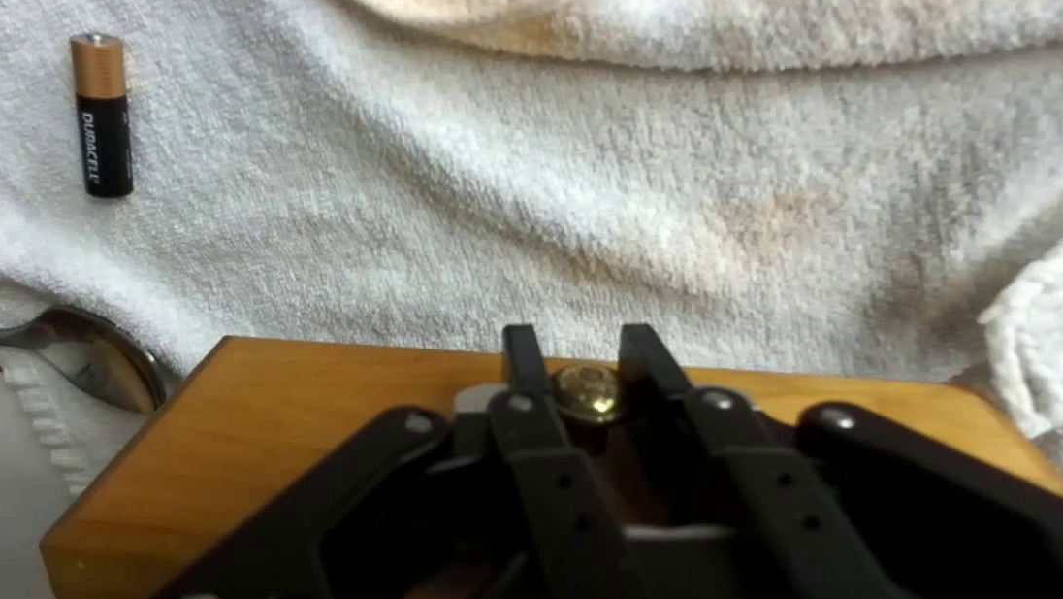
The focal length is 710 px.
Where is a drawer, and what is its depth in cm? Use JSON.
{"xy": [247, 444], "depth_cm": 15.9}
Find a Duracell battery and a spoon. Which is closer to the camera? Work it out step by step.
Duracell battery: pixel (104, 124), depth ≈ 21.7 cm
Spoon: pixel (106, 366), depth ≈ 26.7 cm
Depths: 21.7 < 26.7
Answer: Duracell battery
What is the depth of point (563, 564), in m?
0.080
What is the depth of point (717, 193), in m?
0.200
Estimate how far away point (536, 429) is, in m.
0.119
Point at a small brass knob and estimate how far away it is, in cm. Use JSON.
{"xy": [588, 395], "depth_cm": 14.5}
